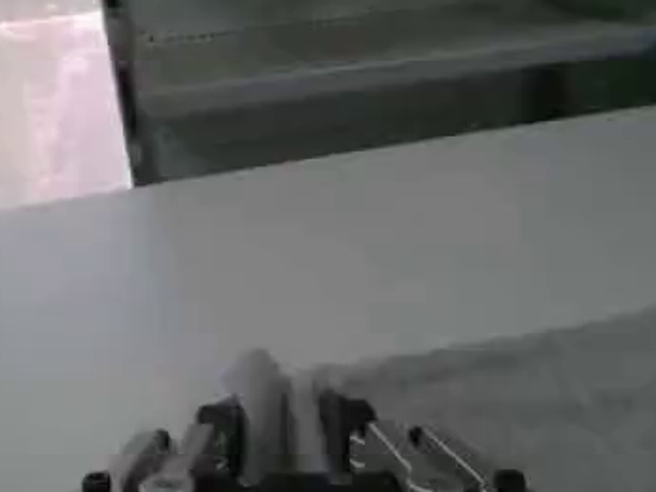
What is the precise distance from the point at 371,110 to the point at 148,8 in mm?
528

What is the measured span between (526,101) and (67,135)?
1101 mm

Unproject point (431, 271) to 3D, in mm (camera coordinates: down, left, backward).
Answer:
(12, -47, -298)

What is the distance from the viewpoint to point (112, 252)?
0.312 m

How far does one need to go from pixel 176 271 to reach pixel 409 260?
0.112 meters

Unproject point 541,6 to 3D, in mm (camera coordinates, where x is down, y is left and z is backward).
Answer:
(-474, -417, -1315)

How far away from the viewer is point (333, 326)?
261mm

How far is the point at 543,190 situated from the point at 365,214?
0.342 ft

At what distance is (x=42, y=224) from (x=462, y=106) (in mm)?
1286

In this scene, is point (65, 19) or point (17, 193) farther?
point (17, 193)

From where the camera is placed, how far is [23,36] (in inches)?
52.98

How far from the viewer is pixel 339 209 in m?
0.353

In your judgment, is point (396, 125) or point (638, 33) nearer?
point (638, 33)

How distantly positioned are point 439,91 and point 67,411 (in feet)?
4.471

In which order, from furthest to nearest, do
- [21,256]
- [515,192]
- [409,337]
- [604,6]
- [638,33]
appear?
[604,6], [638,33], [515,192], [21,256], [409,337]

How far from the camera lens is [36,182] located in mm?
1498

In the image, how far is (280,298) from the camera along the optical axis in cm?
27.8

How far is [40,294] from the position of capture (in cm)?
27.9

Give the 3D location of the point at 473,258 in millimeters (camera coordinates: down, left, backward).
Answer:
(6, -68, -308)

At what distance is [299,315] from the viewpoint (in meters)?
0.267

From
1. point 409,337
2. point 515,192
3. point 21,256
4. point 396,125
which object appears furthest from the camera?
point 396,125

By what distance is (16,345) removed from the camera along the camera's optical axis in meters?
0.246

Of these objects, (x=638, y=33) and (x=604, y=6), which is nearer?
(x=638, y=33)
